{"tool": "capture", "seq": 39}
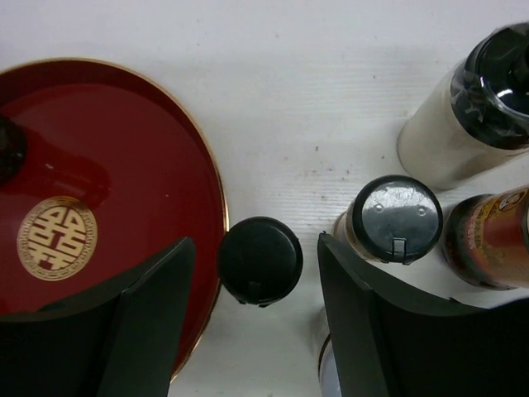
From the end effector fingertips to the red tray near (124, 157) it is one hundred eighty-two millimetres.
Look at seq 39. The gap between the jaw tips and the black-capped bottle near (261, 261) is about nine millimetres.
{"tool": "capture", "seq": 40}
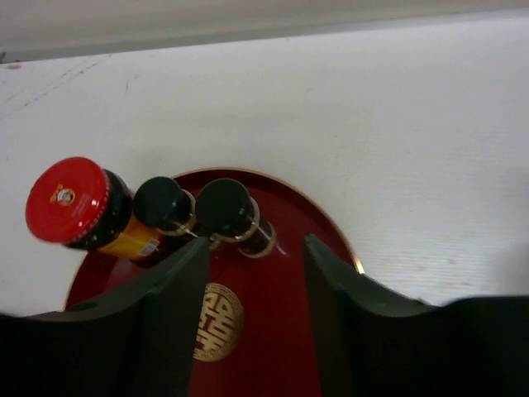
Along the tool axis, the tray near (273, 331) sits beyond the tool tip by nineteen millimetres.
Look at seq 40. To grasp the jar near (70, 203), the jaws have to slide left.
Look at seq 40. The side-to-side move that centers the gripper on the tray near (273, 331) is twelve millimetres to the right.
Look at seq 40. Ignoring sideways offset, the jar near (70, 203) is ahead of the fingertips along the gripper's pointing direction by sixty-five millimetres.
